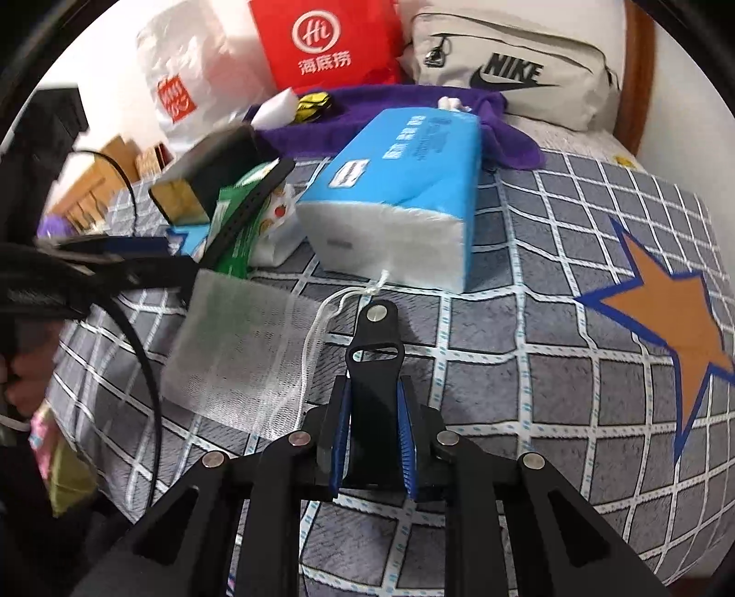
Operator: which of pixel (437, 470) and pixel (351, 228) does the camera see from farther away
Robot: Pixel (351, 228) is farther.
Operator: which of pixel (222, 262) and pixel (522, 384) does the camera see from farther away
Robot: Pixel (222, 262) is farther.
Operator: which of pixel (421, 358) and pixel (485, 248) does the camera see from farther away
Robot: Pixel (485, 248) is farther.
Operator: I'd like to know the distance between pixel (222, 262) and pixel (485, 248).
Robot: 17.8 cm or so.
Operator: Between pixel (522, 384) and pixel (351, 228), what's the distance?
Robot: They're about 11.1 cm apart.
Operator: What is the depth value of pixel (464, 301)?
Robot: 15.0 cm from the camera.
